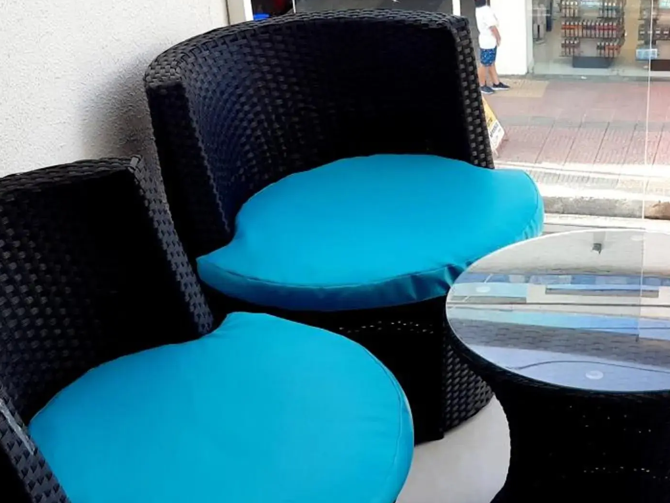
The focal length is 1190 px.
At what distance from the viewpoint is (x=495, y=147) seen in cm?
304

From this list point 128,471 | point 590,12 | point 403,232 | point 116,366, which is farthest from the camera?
point 590,12

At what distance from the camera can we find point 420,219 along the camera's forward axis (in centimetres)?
233

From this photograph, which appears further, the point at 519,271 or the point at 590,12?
the point at 590,12

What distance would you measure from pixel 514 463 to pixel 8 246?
0.87m

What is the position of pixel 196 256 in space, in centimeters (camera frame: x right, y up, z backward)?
(-26, -1, -233)

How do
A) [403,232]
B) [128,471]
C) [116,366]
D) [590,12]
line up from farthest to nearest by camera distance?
[590,12]
[403,232]
[116,366]
[128,471]

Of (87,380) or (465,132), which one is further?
(465,132)

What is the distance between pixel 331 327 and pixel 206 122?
1.63 ft

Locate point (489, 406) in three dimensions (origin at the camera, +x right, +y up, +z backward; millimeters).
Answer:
(331, -334, -2525)

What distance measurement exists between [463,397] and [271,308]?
481 mm

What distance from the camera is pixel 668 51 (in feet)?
9.06

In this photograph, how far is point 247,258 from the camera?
89.3 inches

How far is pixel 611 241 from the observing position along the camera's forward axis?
218 centimetres

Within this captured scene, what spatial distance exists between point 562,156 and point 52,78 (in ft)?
4.53

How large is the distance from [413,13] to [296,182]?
1.48ft

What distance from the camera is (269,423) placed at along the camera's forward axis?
1691 mm

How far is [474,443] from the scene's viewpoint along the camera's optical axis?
7.86 ft

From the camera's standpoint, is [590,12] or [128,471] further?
[590,12]

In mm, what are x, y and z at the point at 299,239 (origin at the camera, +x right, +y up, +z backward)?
(-66, 21, -2296)

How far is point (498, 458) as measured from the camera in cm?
234

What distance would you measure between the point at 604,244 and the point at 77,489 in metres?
1.06

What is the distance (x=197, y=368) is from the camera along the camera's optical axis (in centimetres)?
187
